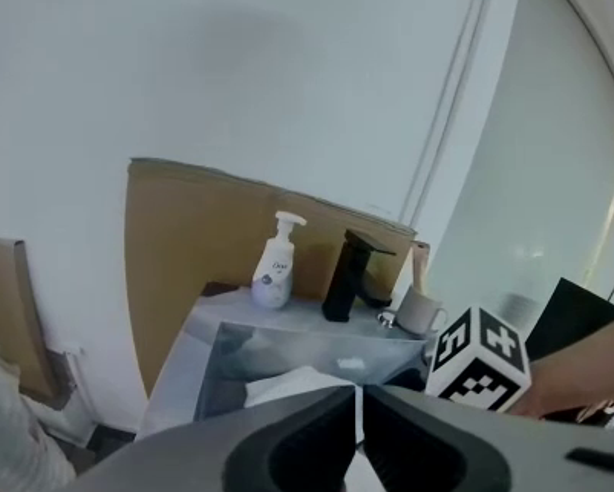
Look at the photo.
the soap bottle at x=271, y=262 depth value = 387 mm.
the black faucet at x=349, y=279 depth value = 385 mm.
the point at x=205, y=278 depth value = 485 mm.
the point at x=210, y=170 depth value = 442 mm.
the point at x=182, y=108 depth value = 412 mm.
the point at x=349, y=164 depth value = 477 mm.
